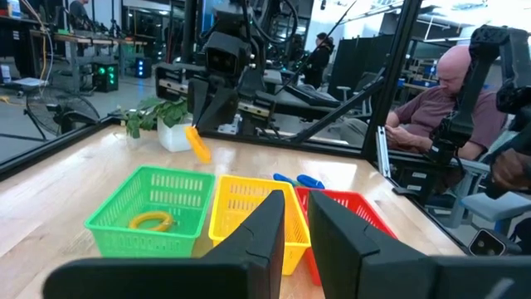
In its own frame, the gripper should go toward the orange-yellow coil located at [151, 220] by 16.9 cm to the left and 15.5 cm down.
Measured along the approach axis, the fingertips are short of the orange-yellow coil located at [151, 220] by 21.2 cm.
